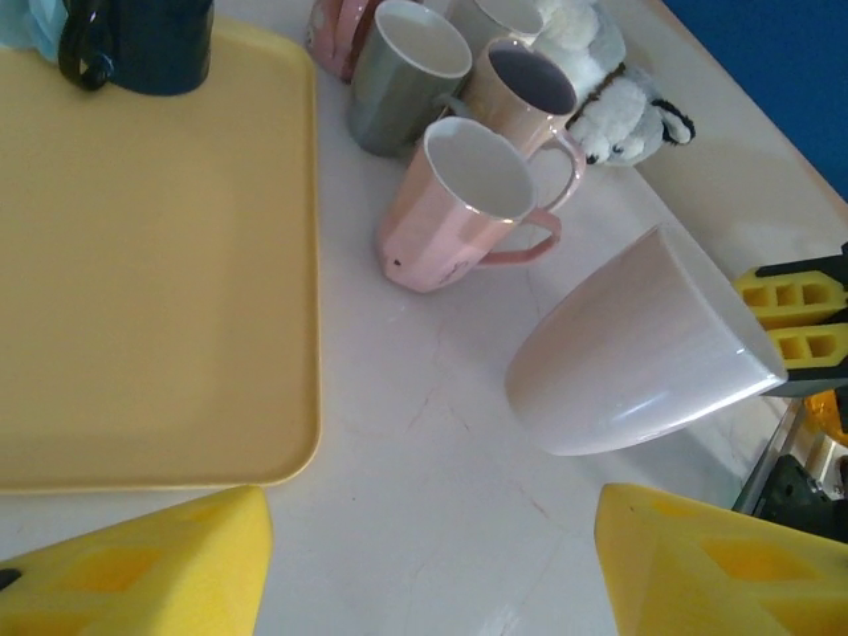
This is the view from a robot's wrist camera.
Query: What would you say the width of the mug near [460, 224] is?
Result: 10.5 cm.
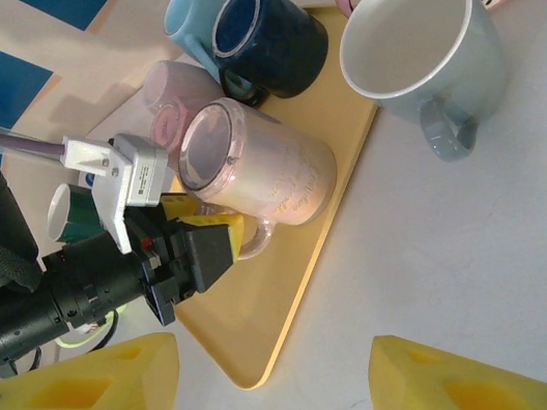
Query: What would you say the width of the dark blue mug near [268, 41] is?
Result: 8.0 cm.
